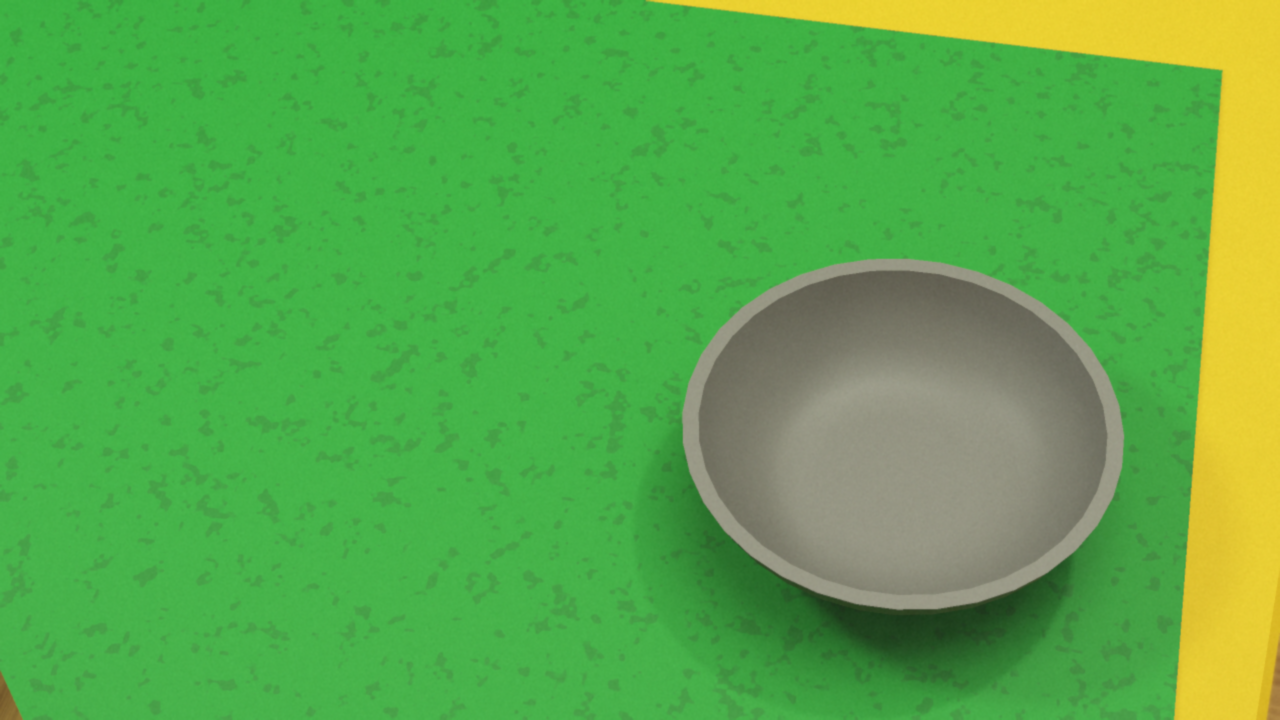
[request] Tell me how far into the scene the bowl at pixel (902, 435) sits, measured from the camera.
[a] 31.6cm [b] 45.8cm
[reply] b
[request] What is the depth value of the spot at pixel (1021, 407)?
[a] 76.3cm [b] 45.6cm
[reply] b
[request] Find out if the spot at pixel (704, 395) is farther than 90cm from the camera
[a] No [b] Yes
[reply] a
[request] The bowl at pixel (902, 435) from the spot at pixel (292, 170), distance?
[a] 115.7cm [b] 14.9cm [c] 58.5cm [d] 29.5cm
[reply] b
[request] Give me the range from the camera to the spot at pixel (478, 586).
[a] 44.3cm [b] 86.5cm
[reply] a
